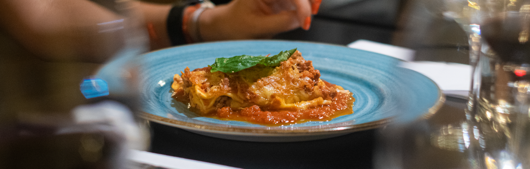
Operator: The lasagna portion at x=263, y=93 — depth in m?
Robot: 0.308 metres
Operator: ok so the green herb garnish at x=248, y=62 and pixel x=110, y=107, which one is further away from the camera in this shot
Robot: the green herb garnish at x=248, y=62
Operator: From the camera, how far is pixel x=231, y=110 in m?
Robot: 0.308 metres
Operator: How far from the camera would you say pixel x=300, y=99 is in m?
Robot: 0.327 metres
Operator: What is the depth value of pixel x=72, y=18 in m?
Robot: 0.121 metres
